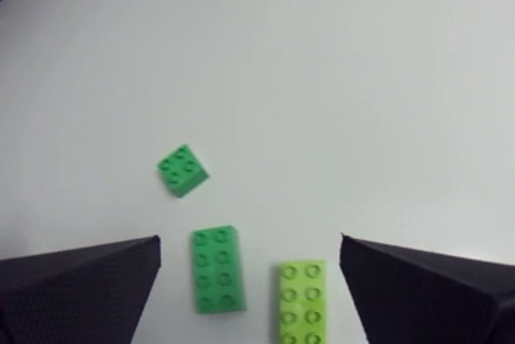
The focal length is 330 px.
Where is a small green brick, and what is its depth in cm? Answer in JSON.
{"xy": [182, 169], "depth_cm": 27.0}
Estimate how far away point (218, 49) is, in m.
0.354
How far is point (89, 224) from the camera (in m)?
0.286
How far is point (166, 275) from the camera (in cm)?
25.1
